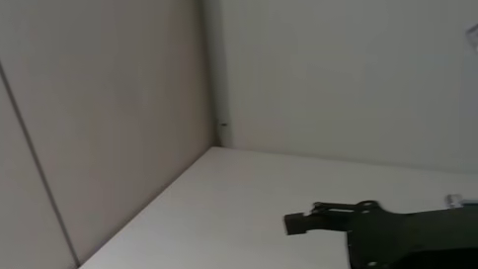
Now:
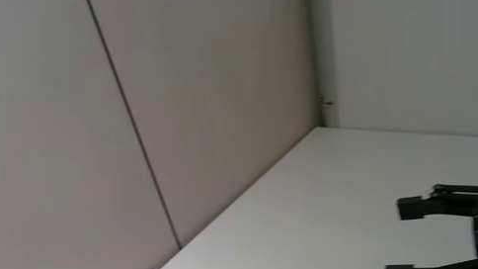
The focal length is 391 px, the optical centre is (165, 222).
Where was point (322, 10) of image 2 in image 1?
[216, 38]
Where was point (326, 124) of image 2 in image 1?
[221, 144]
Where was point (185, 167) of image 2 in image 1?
[83, 181]
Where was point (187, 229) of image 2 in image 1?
[86, 246]
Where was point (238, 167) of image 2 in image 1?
[138, 183]
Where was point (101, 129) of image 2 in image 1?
out of view
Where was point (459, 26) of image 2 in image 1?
[328, 66]
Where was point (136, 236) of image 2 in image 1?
[29, 254]
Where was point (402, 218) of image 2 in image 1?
[288, 233]
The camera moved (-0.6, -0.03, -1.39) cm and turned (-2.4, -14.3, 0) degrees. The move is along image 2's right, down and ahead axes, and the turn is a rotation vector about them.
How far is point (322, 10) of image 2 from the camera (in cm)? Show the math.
In image 1: (216, 38)
Lens distortion: small
Without the rotation = (216, 38) rotated by (2.4, 14.3, 0) degrees = (323, 4)
Shift in y = 4 − 10 = -6 px, too small to triangulate
Depth ≈ 66.0 cm
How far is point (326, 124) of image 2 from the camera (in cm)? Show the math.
In image 1: (221, 144)
Lens distortion: small
Without the rotation = (221, 144) rotated by (2.4, 14.3, 0) degrees = (328, 120)
Shift in y = 120 − 124 = -4 px, too small to triangulate
Depth ≈ 77.0 cm
